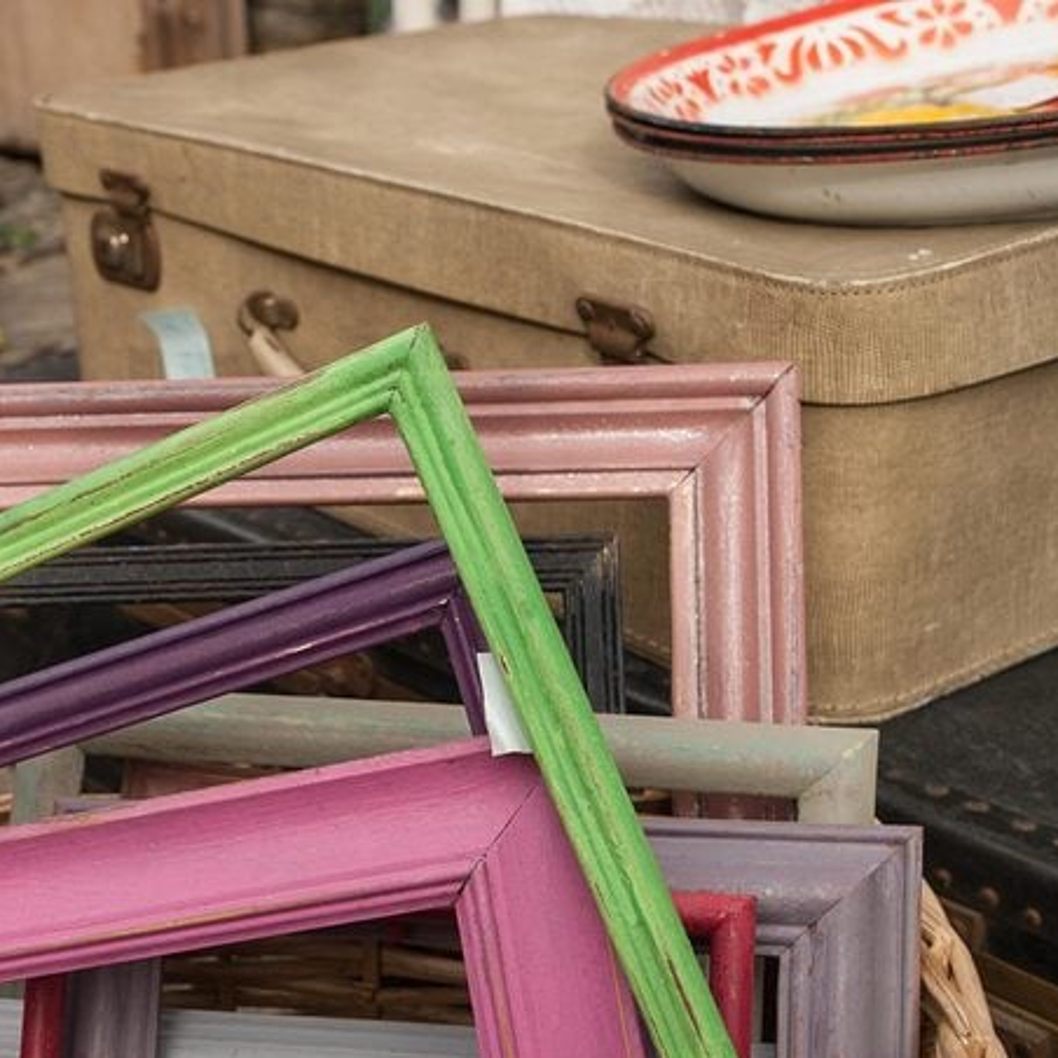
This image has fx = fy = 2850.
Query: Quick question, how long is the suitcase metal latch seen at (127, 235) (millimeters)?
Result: around 63 mm
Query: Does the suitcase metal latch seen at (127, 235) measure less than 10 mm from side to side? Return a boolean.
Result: false
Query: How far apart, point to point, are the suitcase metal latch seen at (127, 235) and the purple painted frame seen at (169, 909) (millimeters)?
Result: around 709 mm
